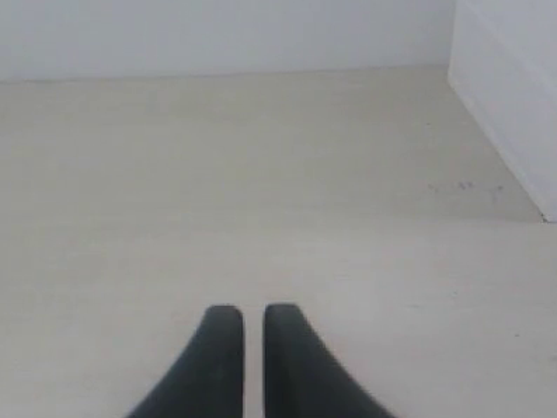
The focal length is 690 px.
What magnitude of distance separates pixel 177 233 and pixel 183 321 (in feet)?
0.279

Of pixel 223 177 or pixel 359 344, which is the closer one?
pixel 359 344

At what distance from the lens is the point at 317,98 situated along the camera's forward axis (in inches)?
24.52

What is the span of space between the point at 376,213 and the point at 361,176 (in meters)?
0.048

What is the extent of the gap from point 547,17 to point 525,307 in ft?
0.603

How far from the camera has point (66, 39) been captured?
25.61 inches

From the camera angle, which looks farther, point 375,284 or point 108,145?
point 108,145

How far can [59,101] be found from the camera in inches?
24.89

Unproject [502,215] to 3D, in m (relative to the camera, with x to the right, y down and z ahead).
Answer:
(0.149, 0.004, 0.466)

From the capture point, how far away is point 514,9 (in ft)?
1.595

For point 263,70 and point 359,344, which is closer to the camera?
point 359,344

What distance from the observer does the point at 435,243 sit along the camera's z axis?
17.38 inches

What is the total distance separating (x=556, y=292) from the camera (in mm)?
403

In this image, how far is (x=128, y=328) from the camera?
38.6 cm

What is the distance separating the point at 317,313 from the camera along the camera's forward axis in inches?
15.41

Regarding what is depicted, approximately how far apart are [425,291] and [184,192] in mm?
189

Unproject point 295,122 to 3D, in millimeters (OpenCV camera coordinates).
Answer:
(14, -73, 584)

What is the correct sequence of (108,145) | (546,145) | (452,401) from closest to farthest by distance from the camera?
(452,401)
(546,145)
(108,145)

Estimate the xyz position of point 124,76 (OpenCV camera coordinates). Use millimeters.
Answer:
(-152, -130, 672)

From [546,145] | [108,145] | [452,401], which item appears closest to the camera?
[452,401]

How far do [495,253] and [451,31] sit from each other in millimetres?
302

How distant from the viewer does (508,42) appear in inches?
19.79

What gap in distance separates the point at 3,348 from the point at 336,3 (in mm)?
427
